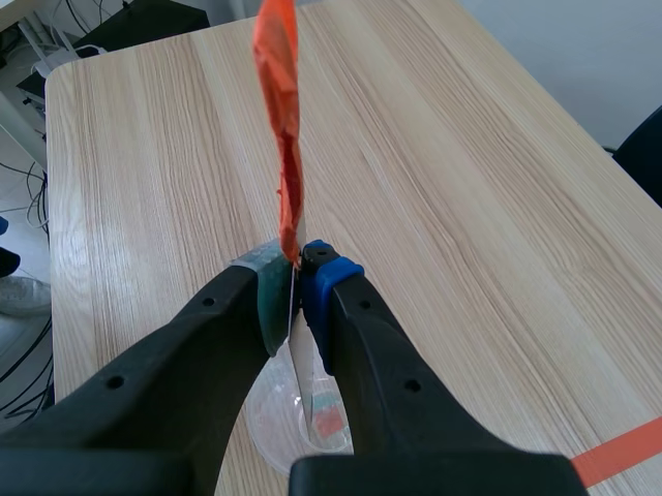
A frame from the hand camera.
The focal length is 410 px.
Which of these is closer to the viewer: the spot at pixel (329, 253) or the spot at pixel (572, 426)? spot at pixel (329, 253)
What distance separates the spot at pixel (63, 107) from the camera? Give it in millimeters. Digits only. 519
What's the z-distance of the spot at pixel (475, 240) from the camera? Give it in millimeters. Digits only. 403
